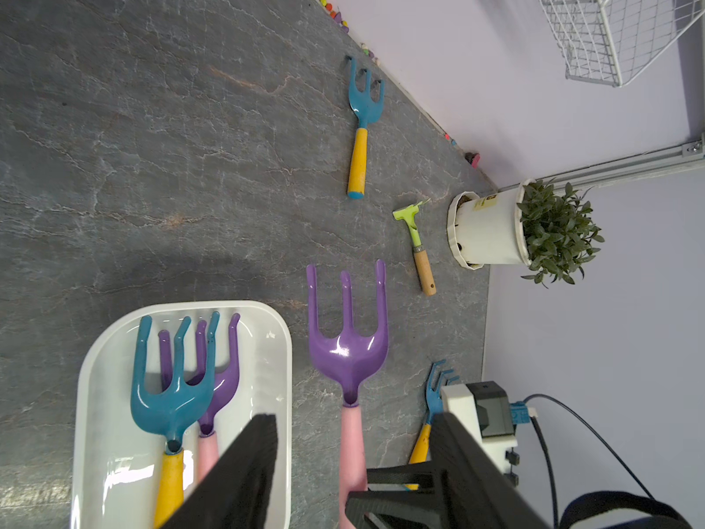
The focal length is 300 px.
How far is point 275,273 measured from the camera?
1.207ft

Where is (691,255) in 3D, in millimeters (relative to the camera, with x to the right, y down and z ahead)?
(633, -16, 562)

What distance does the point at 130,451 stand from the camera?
264 mm

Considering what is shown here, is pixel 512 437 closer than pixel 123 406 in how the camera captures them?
Yes

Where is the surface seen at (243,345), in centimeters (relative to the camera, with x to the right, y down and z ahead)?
(-12.2, 8.5, 33.2)

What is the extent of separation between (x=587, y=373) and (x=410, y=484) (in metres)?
0.599

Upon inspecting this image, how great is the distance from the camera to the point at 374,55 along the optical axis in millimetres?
528

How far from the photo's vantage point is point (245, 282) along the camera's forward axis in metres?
0.343

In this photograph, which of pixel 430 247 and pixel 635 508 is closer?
pixel 635 508

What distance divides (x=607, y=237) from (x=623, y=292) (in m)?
0.118

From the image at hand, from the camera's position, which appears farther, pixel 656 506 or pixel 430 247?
pixel 430 247

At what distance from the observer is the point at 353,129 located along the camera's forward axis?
0.467 meters

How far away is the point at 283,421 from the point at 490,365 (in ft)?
2.008

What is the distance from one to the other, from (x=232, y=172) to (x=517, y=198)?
18.81 inches

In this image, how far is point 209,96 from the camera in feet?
1.065

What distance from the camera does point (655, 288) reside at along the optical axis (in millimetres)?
583

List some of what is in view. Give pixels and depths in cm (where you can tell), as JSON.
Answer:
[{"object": "purple rake", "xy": [347, 338]}, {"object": "storage box", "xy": [281, 348], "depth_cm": 30.9}]

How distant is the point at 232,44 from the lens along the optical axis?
345 mm
